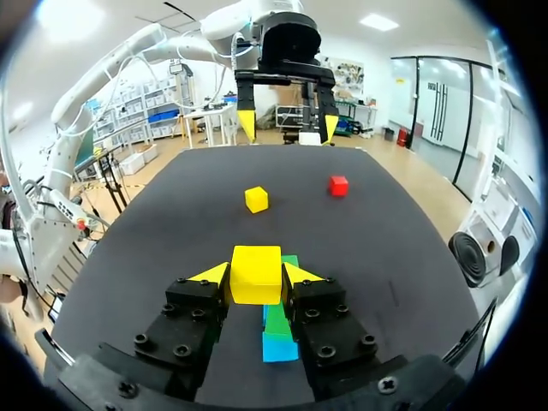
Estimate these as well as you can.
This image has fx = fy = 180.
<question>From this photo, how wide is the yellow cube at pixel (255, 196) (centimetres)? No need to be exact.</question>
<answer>Probably around 4 cm.</answer>
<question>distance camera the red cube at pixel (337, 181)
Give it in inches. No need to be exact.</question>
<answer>13 in or so.</answer>
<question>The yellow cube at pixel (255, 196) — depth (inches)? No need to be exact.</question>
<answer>Roughly 12 in from the viewpoint.</answer>
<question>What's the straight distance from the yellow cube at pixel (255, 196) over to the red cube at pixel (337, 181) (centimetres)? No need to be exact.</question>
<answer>Around 17 cm, point to point.</answer>
